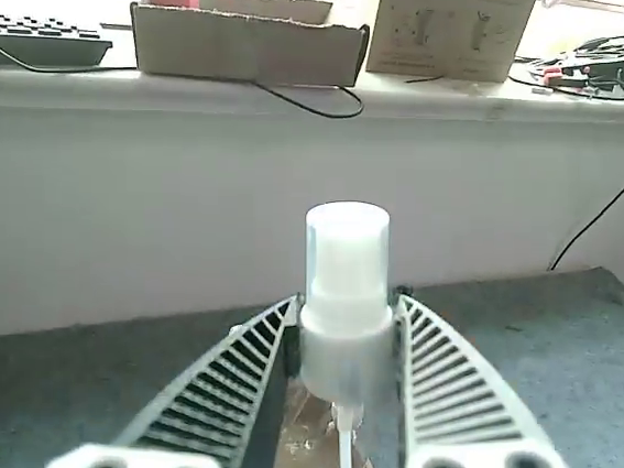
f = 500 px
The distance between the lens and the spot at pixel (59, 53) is 37.3 centimetres.
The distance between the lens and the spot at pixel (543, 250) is 72.7 centimetres.
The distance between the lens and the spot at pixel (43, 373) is 47.9 centimetres.
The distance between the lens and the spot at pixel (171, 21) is 38.1 centimetres.
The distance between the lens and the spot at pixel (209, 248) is 53.8 centimetres.
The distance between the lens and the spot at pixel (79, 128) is 43.5 centimetres.
